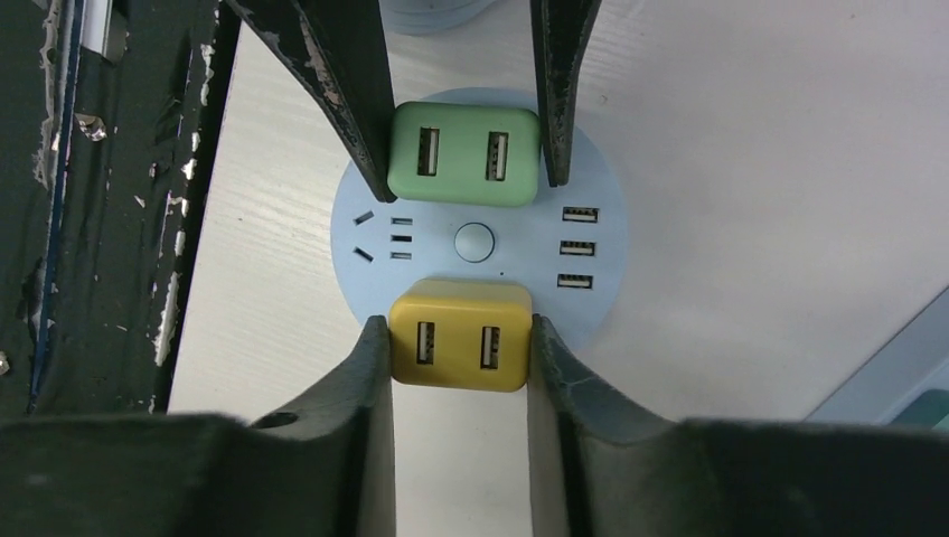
The plug at x=466, y=148 lies at roughly 123 mm from the camera.
Measured along its longest side, the plug at x=466, y=148 is about 38 mm.
A gripper closing on the plug at x=466, y=148 needs an opening of about 24 mm.
